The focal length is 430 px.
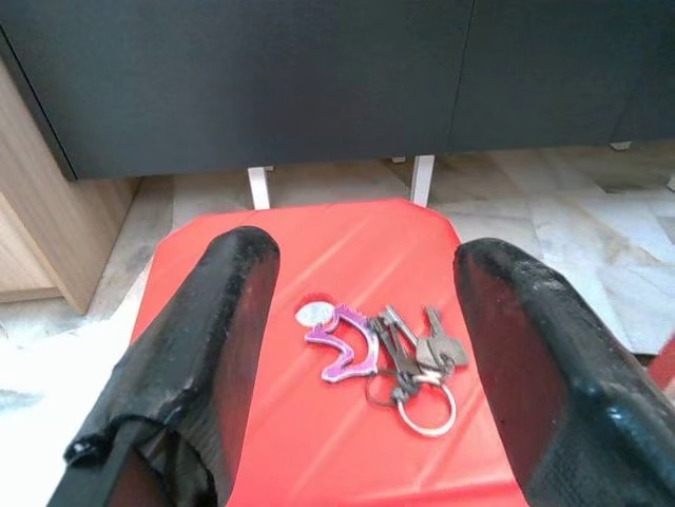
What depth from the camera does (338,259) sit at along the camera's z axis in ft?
1.16

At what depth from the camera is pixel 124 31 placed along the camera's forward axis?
2.319ft

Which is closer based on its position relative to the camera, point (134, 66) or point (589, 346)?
point (589, 346)

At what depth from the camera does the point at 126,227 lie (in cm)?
111.9

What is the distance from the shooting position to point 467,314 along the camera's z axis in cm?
9.7

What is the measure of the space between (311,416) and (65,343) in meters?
0.80

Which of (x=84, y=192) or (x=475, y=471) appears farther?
(x=84, y=192)

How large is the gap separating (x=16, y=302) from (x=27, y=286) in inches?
5.65

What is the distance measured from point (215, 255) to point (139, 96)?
2.705ft

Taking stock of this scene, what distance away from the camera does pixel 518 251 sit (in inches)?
3.29

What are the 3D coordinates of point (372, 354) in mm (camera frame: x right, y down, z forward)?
(24, 69, 273)

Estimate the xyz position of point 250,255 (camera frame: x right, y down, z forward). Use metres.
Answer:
(-0.017, 0.002, 0.084)

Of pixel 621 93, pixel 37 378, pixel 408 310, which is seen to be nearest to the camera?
pixel 408 310

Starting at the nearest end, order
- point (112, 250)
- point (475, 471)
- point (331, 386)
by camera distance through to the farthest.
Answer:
point (475, 471)
point (331, 386)
point (112, 250)

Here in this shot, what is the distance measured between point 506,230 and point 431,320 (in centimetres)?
88.9

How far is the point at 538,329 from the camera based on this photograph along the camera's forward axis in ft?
0.21

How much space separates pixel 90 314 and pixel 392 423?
2.830ft

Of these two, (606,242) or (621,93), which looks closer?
(621,93)

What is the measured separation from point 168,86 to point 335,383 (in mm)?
705

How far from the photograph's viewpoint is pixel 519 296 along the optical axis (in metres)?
0.07

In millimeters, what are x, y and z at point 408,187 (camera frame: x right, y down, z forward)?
(214, -172, 1234)

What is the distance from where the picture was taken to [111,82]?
2.489 feet

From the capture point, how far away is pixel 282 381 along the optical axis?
0.869 ft
